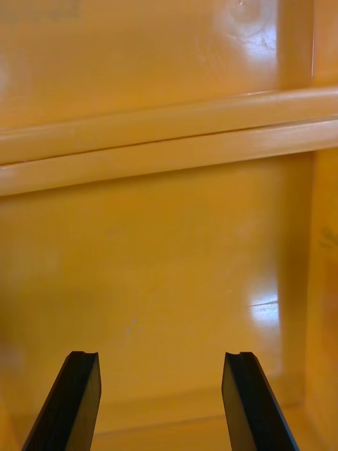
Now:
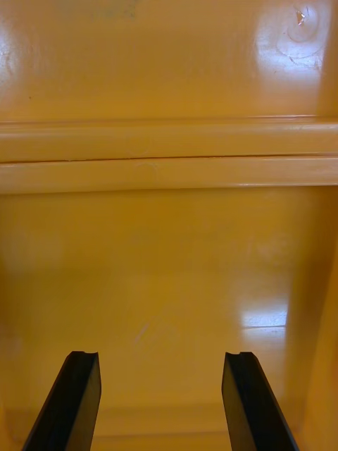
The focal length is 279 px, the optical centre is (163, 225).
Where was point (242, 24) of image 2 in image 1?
[185, 11]
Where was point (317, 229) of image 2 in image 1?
[292, 202]
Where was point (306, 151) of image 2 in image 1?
[256, 125]
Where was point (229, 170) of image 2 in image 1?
[183, 153]
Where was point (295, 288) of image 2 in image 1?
[281, 264]
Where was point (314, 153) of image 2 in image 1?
[264, 126]
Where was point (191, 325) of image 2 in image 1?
[184, 314]
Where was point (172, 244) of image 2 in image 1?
[152, 236]
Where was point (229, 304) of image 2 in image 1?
[218, 288]
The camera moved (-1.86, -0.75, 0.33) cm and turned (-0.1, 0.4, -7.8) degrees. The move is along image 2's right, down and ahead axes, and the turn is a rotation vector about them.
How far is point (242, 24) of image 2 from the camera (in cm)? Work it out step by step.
In image 1: (185, 11)
Lens distortion: small
With the camera's turn undone = (185, 11) rotated by (0.1, -0.4, 7.8) degrees = (212, 15)
Disparity in x = 212 − 242 = -30 px
Pixels from centre = 212 − 163 = 49 px
Depth = (focal length × move right − pixels from centre × move ahead) / disparity = (279 × (-1.86) − 49 × 0.33) / (-30) = (-518.94 − 16.17) / (-30) = -535.11 / (-30) = 17.8 cm
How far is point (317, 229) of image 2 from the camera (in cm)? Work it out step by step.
In image 1: (292, 202)
Lens distortion: small
With the camera's turn undone = (292, 202) rotated by (0.1, -0.4, 7.8) degrees = (292, 219)
Disparity in x = 292 − 317 = -25 px
Pixels from centre = 292 − 163 = 129 px
Depth = (focal length × move right − pixels from centre × move ahead) / disparity = (279 × (-1.86) − 129 × 0.33) / (-25) = (-518.94 − 42.57) / (-25) = -561.51 / (-25) = 22.5 cm
